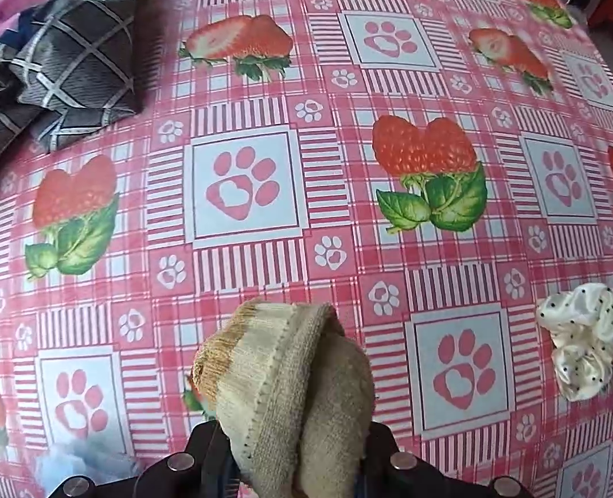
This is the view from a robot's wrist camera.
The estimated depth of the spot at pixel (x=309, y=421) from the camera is 7cm.
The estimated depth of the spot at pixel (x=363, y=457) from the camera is 7cm.
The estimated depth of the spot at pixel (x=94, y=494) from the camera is 5cm.
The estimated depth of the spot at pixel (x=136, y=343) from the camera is 19cm.
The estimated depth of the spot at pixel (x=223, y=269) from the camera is 20cm.
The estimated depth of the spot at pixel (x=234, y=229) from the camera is 20cm.
